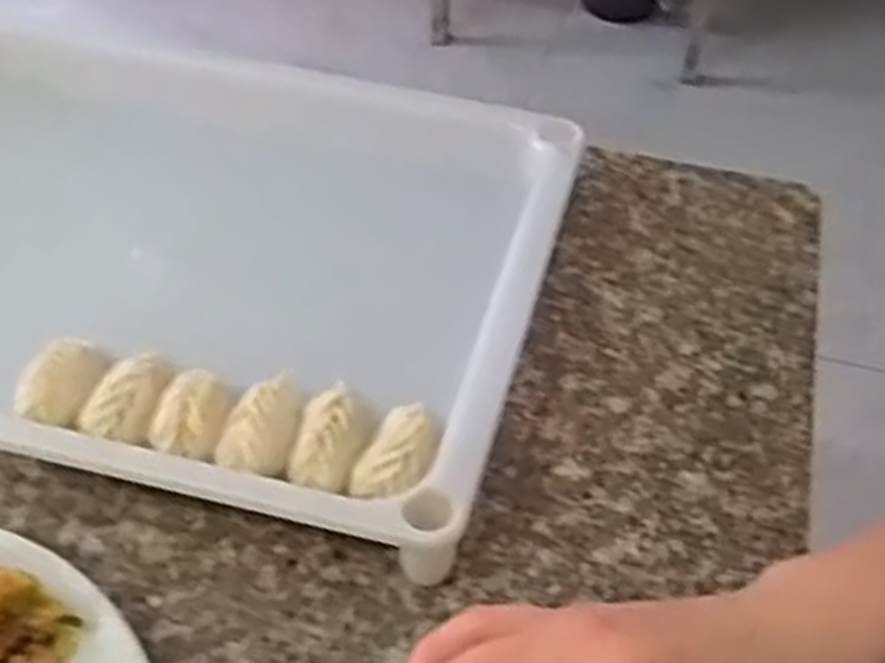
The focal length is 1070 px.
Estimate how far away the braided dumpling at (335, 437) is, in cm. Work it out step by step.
Opposite edges: (342, 381), (308, 487)
Physical size ≈ 4.4 cm
Apparent size = √((342 − 308)² + (487 − 381)²) = 111 px
Depth = focal length × physical size / apparent size = 1070 × 4.4 / 111 = 42.4 cm
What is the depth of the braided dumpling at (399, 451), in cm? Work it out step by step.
Opposite edges: (425, 406), (365, 499)
Physical size ≈ 4.3 cm
Apparent size = √((425 − 365)² + (499 − 406)²) = 111 px
Depth = focal length × physical size / apparent size = 1070 × 4.3 / 111 = 41.5 cm
